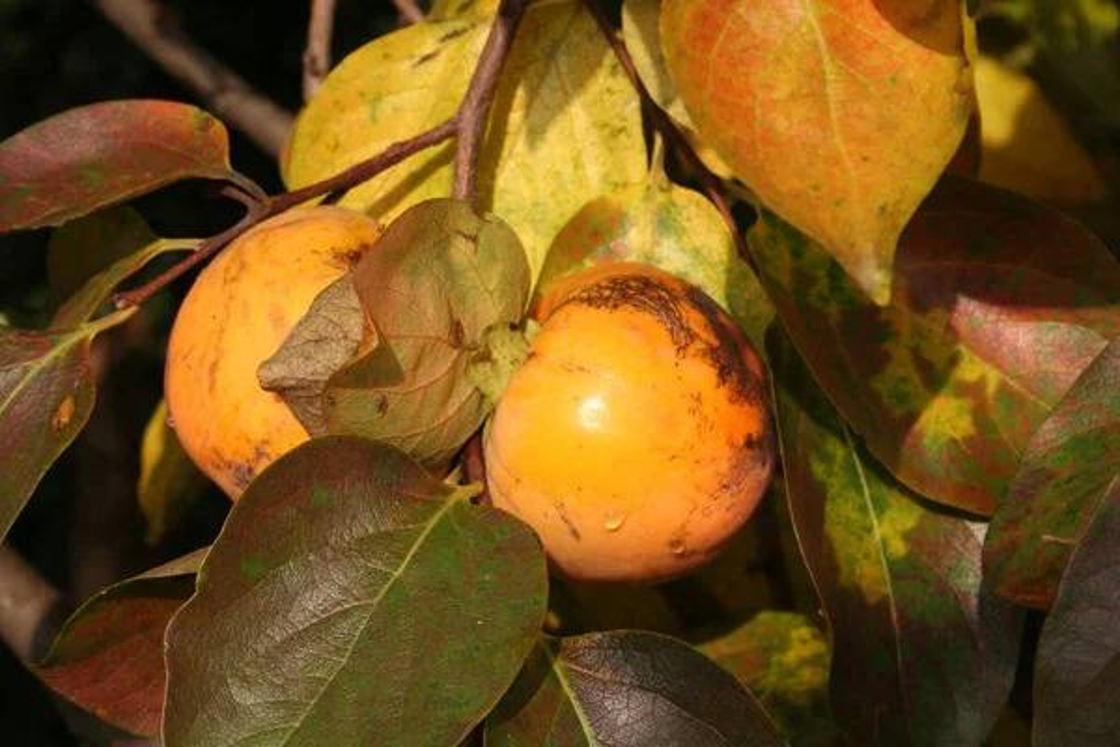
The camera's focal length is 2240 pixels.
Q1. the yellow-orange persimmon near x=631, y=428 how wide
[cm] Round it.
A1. about 7 cm

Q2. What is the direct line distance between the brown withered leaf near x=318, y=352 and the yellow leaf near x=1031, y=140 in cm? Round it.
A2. about 27 cm

